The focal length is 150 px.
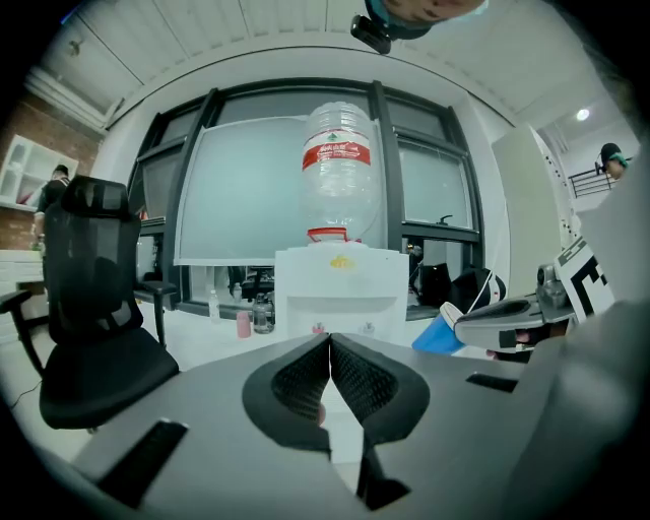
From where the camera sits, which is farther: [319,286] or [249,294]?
[249,294]

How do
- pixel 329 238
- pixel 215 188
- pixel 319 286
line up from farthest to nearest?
pixel 215 188 > pixel 329 238 > pixel 319 286

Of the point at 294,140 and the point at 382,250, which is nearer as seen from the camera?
the point at 382,250

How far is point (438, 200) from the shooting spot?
1039 millimetres

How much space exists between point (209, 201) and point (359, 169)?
1.160m

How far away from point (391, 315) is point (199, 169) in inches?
63.29

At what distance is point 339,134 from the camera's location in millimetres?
341

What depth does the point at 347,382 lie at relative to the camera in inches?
3.23

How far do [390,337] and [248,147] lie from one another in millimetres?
1457

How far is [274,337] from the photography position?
780mm

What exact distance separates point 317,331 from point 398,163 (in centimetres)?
120.0

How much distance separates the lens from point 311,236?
0.396m

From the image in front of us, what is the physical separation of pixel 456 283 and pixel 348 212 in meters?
1.038

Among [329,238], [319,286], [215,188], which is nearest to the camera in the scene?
[319,286]

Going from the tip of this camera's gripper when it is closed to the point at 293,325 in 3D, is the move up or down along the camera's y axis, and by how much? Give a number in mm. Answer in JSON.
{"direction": "down", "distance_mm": 96}

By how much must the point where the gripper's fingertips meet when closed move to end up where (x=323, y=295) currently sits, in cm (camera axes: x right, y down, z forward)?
(-1.2, 1.9, 19.8)

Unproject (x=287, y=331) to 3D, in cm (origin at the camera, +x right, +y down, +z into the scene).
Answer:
(-8.2, 15.8, 31.3)

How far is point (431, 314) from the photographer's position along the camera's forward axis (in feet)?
3.289

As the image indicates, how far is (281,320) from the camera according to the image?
0.311m

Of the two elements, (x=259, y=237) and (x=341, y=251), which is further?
(x=259, y=237)

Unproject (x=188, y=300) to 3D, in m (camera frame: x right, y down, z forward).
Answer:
(-1.142, 0.340, 1.007)

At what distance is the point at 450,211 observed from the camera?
3.429 ft

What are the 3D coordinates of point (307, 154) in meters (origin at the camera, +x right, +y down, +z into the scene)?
(-0.052, -0.297, 0.385)

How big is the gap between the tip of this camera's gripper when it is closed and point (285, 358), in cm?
4.7

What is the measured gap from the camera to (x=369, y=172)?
368mm

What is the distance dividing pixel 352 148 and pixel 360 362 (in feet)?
1.446

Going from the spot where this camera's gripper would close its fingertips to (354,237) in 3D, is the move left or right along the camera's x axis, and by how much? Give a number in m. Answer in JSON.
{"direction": "right", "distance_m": 0.072}
